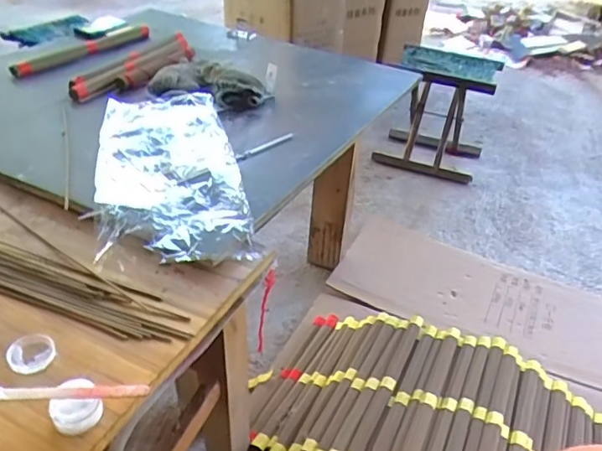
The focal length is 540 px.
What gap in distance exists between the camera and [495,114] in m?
2.04

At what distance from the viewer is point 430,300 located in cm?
114.8

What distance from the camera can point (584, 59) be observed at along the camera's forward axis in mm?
2508

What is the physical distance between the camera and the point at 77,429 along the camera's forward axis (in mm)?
414

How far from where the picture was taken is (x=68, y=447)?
0.41 meters

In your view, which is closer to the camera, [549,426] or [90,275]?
[90,275]

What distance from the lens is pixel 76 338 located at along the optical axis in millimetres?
493

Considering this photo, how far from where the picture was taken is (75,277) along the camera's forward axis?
0.55 m

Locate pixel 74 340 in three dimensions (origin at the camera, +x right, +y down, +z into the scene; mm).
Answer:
(-205, 104, 491)

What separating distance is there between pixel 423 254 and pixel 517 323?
268mm

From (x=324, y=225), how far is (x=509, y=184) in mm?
694

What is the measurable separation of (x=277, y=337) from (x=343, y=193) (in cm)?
32.5

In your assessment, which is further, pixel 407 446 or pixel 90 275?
pixel 407 446

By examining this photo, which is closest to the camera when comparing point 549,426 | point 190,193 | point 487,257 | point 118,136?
point 190,193

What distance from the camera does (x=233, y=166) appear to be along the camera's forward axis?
0.70 meters

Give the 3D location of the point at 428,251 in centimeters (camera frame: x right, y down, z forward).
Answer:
(30.7, 6.2, 131.1)

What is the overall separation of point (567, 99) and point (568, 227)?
3.066 ft

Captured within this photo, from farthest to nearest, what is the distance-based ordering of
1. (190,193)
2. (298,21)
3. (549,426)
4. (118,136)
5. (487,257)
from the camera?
(298,21) > (487,257) > (549,426) > (118,136) > (190,193)

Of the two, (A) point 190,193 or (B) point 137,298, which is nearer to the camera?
(B) point 137,298

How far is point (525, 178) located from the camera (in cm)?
160.9

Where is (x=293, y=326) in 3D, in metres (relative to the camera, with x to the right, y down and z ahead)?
(-0.015, 0.207, 1.111)

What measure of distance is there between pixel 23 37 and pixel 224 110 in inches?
47.57

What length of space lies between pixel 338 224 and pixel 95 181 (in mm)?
647
